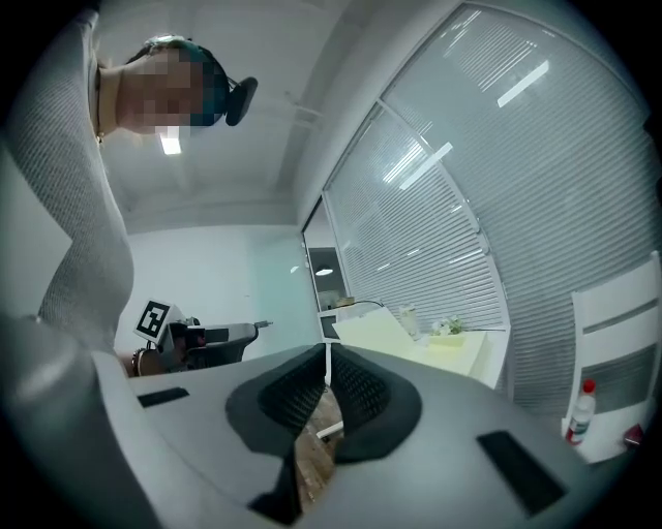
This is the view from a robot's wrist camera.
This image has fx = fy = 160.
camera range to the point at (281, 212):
2.50 meters
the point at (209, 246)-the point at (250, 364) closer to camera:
The point at (250, 364)
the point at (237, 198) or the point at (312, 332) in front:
The point at (312, 332)
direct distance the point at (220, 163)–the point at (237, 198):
0.64 meters
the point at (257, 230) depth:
2.22 meters
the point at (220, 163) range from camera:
1.90 meters
